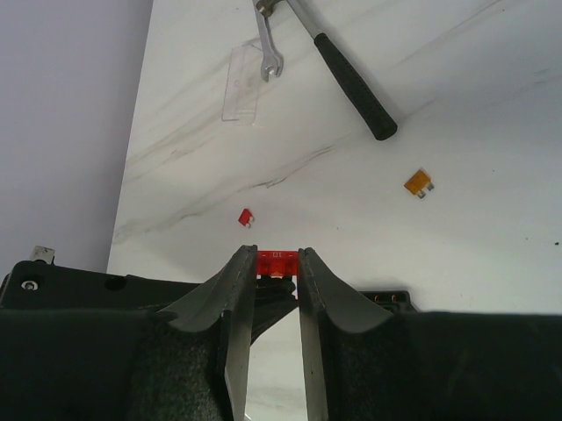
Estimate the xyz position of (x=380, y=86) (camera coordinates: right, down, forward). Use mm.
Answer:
(89, -116, 315)

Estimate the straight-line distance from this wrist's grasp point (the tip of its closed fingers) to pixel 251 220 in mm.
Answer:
268

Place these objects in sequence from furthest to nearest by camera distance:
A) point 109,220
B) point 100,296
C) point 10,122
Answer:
1. point 109,220
2. point 10,122
3. point 100,296

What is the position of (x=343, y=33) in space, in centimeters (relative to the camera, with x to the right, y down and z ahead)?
(6.1, -18.0, 34.4)

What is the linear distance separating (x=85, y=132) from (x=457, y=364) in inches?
27.85

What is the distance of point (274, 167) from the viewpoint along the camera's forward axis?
0.395 m

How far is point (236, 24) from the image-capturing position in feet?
1.497

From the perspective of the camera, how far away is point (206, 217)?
472 mm

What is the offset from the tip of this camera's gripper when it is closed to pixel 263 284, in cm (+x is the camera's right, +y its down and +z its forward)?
(-0.3, 1.5, 0.9)

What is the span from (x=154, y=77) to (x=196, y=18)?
0.431 feet

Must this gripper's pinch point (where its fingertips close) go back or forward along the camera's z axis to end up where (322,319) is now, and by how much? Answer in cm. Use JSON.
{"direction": "back", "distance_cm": 7.7}

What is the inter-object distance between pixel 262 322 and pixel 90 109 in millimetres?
608

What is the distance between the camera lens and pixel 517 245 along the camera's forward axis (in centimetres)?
23.9

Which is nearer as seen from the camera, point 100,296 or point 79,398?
point 79,398

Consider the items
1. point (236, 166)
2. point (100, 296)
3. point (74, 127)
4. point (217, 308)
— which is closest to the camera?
point (217, 308)

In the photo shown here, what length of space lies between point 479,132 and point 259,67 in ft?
0.877

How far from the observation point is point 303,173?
0.367 meters

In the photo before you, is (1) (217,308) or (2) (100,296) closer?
(1) (217,308)

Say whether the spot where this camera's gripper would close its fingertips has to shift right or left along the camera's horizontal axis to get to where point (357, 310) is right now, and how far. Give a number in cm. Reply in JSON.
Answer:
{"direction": "right", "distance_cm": 2.3}

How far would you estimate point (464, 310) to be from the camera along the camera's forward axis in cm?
25.8

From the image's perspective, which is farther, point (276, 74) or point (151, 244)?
point (151, 244)

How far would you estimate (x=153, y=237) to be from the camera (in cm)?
56.5

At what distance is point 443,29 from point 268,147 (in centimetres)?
20.7

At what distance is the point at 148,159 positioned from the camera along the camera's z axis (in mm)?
593

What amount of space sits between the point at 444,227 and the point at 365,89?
0.141 m

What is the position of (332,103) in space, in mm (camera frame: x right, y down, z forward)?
(49, -110, 348)

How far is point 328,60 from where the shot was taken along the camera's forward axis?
338 mm
